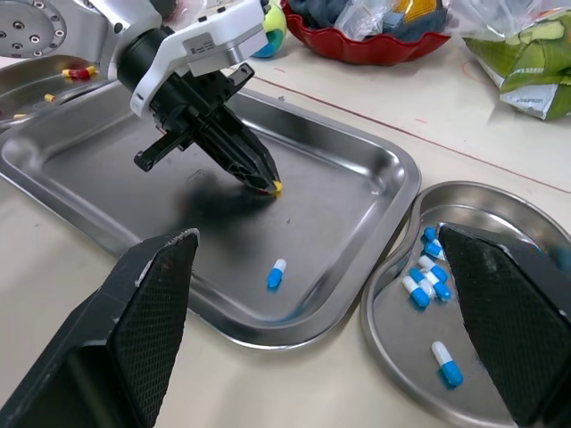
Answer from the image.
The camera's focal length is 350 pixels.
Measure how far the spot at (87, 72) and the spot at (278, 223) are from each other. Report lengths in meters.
0.326 meters
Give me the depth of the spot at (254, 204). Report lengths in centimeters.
27.1 centimeters
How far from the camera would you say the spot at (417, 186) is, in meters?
0.259 meters
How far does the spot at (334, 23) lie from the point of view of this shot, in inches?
17.4 inches
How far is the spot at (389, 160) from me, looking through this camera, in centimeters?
28.7 centimeters
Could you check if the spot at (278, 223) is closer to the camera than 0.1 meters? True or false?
false
